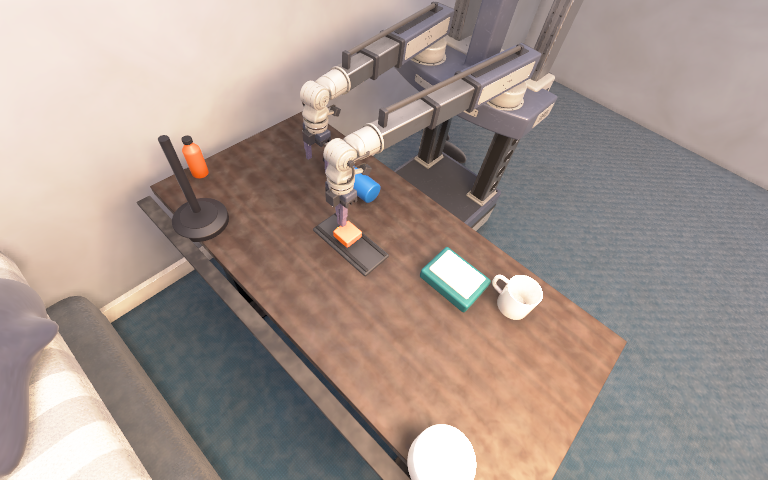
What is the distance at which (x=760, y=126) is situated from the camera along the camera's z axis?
95.36 inches

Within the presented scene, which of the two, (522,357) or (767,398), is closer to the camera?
(522,357)

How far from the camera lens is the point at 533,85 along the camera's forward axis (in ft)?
4.398

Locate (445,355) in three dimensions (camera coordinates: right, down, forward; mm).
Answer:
(152, 286, 932)

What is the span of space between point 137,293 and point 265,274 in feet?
3.178

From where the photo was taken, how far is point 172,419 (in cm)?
127.5

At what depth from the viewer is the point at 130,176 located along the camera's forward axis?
130.1 centimetres

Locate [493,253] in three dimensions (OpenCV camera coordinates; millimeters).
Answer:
(329, 41, 1131)

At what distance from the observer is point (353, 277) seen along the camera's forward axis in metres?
1.035

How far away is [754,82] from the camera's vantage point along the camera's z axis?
232.8 centimetres

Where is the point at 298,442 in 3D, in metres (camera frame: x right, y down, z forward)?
(-0.322, 0.764, 1.421)

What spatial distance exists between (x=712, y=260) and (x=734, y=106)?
110.5 cm

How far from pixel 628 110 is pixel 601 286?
1.704 m

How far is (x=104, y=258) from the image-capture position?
1424 millimetres

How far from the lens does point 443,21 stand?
4.215ft

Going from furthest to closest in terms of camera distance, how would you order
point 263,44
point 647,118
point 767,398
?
1. point 647,118
2. point 767,398
3. point 263,44

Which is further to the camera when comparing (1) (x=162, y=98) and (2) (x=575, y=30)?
(2) (x=575, y=30)

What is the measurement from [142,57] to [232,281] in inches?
32.86

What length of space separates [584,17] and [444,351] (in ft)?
9.635

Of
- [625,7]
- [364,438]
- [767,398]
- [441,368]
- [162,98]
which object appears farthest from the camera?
[625,7]

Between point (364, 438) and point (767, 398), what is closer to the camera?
point (364, 438)

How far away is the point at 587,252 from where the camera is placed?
210.2 cm

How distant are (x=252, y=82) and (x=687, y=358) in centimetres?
228.5
